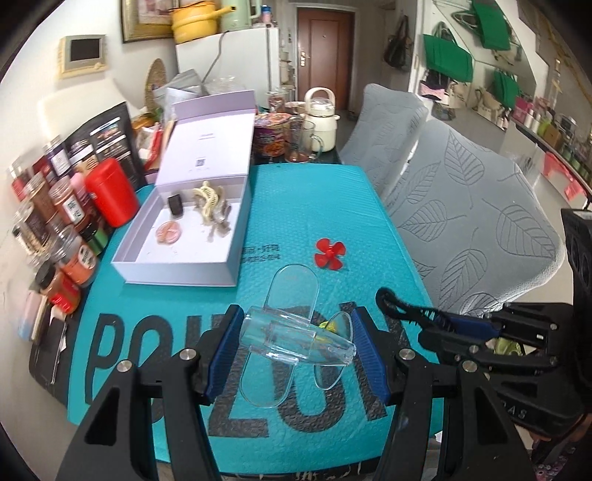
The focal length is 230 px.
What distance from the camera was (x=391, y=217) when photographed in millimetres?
552

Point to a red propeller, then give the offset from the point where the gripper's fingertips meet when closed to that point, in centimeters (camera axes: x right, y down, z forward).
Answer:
(329,255), offset (5.5, -2.6, 21.8)

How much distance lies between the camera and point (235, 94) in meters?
0.453

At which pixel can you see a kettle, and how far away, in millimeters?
(320, 118), 548 millimeters

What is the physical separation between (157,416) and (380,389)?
29.5 centimetres

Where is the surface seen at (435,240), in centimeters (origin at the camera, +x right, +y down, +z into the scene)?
(30.4, -2.1, 42.2)

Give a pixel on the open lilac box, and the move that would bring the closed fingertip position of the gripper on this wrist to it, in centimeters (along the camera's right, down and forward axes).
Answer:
(178,241), offset (-22.4, -5.3, 26.6)

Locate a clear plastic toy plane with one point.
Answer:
(292, 335)

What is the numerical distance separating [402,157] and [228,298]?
667 millimetres

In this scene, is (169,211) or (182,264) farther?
(169,211)

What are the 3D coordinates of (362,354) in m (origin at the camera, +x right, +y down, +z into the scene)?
(0.031, 0.048, 0.094)

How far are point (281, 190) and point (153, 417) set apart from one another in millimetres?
484

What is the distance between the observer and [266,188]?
0.491 meters

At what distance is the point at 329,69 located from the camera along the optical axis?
9.510ft

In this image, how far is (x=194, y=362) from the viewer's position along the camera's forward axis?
7.0cm

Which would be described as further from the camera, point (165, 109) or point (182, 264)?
point (165, 109)

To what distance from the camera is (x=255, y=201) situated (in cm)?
46.9

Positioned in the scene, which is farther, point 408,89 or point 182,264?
point 408,89

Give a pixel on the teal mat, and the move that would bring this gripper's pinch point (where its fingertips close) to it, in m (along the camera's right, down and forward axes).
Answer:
(318, 207), offset (0.049, -0.121, 0.322)

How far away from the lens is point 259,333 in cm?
10.3

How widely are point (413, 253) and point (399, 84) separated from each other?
2.081m

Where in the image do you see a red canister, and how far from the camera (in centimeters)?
(111, 198), 38.4 centimeters

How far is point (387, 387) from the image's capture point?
63mm
